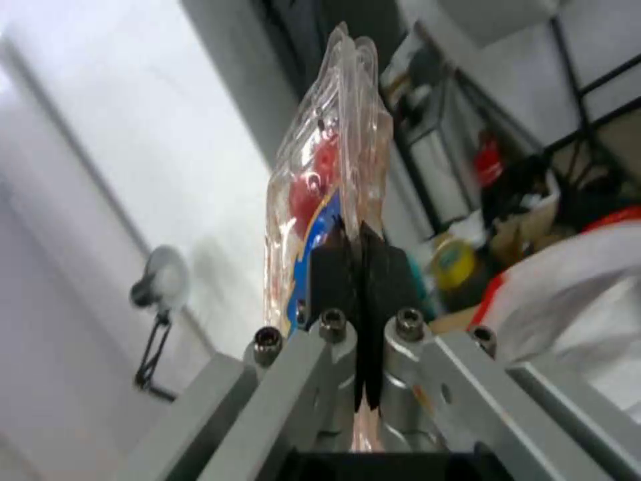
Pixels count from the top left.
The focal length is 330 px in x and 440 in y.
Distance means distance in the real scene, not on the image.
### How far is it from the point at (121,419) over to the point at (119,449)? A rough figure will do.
roughly 7 centimetres

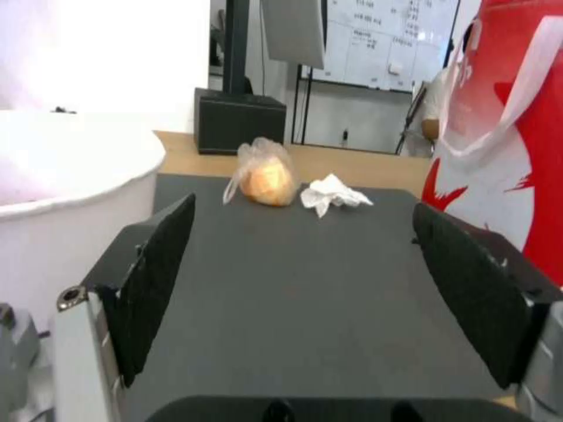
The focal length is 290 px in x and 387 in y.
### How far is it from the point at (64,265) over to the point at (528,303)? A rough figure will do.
roughly 25 centimetres

